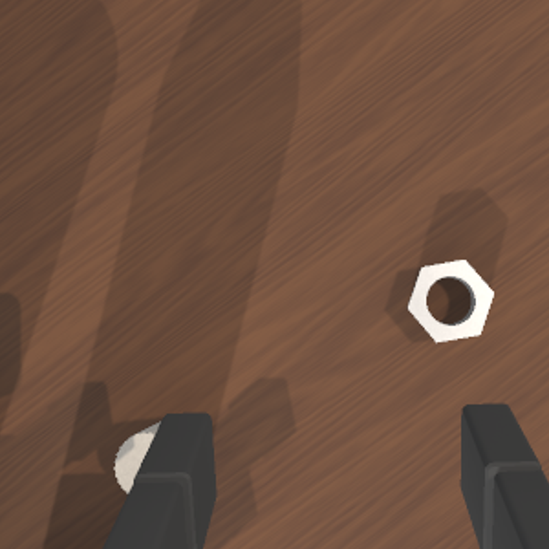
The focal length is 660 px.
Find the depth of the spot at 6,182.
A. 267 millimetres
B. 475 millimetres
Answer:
A. 267 millimetres
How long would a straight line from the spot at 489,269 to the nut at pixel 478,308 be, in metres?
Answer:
0.020 metres.
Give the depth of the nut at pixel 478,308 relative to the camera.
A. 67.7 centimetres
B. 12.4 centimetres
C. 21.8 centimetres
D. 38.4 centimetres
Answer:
C. 21.8 centimetres
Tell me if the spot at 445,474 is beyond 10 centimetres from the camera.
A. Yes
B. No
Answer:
A. Yes
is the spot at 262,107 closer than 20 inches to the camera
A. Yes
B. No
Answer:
A. Yes
